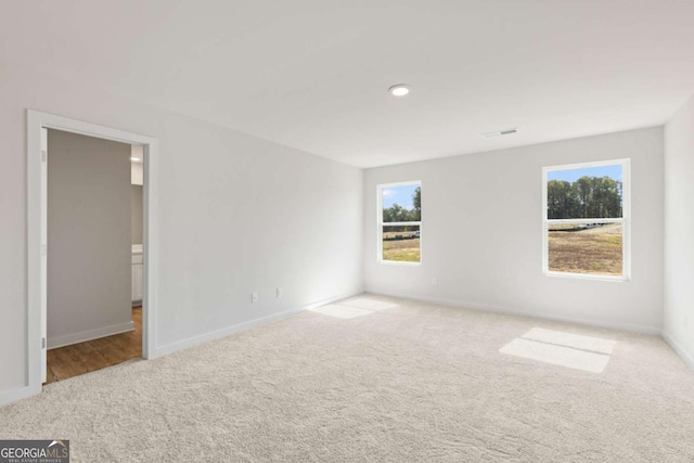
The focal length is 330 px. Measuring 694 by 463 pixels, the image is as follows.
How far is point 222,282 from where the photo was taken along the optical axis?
3.85 m

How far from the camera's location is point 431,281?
18.4 feet

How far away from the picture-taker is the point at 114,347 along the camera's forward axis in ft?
11.8

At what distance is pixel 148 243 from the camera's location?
3172 mm

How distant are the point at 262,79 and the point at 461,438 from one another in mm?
2901

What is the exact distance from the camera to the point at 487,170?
5035 millimetres

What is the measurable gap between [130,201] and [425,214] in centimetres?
437

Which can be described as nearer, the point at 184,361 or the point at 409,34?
the point at 409,34

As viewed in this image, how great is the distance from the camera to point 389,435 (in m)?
2.01

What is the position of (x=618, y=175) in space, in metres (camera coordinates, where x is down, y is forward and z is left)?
(-0.71, 4.18, -3.44)

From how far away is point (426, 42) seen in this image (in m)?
2.12

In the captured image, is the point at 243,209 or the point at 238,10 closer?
the point at 238,10

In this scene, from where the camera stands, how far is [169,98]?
3.03 meters

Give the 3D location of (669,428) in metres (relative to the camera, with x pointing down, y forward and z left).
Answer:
(1.25, 2.08, -2.04)

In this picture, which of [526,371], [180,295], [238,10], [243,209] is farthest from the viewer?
[243,209]

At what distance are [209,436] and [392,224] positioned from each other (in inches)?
185

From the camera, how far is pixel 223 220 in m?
3.86

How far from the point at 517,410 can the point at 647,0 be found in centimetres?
254

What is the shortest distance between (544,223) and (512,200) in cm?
54

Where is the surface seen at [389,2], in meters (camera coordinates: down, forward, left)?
(-1.22, 1.76, -0.23)

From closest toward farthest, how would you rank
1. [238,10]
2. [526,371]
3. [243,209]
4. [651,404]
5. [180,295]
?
[238,10], [651,404], [526,371], [180,295], [243,209]

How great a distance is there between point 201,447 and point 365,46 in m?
2.65
